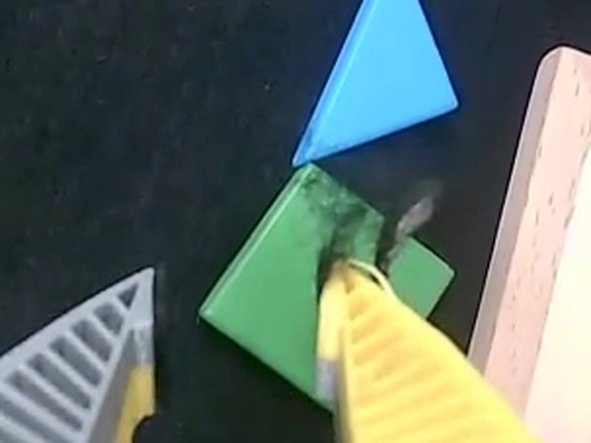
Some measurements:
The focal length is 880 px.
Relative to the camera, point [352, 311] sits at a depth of 5.1 inches.
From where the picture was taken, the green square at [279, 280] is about 6.3 inches away.
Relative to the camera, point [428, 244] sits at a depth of 6.9 inches.
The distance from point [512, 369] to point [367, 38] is 2.7 inches.
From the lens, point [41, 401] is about 4.0 inches away.
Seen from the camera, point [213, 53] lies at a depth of 6.6 inches.
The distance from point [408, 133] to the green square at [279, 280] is 1.6 inches.
